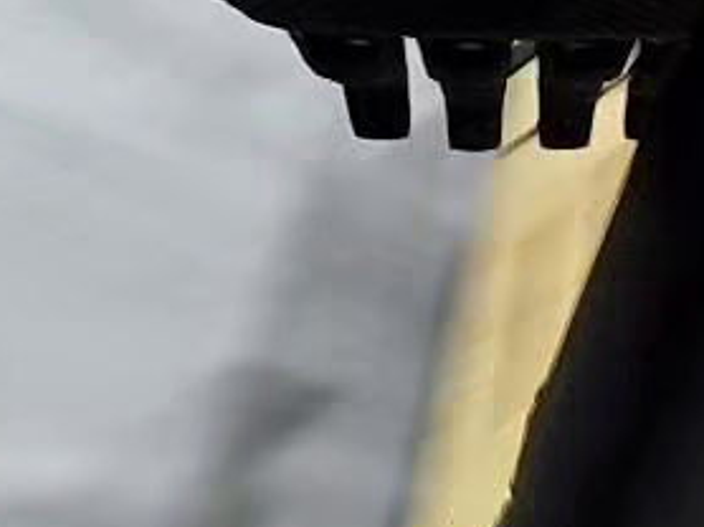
If you measured straight from the point at (563, 97) to the point at (664, 155) with a ruler, what would you get, in inches? Answer: roughly 3.2 in
What distance is the point at (302, 505) from the camera at, in inches? Answer: 28.4 in from the camera.
How far off is the point at (403, 29) from whoever took this picture, in inches? Answer: It's 3.6 in away.
What's the distance from my viewpoint to the point at (13, 502), in inches? Answer: Close to 24.5 in.
From the camera, how far is the point at (664, 155), in inches? Answer: Its depth is about 2.3 in.
Using depth, how far is the point at (302, 505) from the point at (13, 502), in inches? Answer: It comes to 8.7 in.
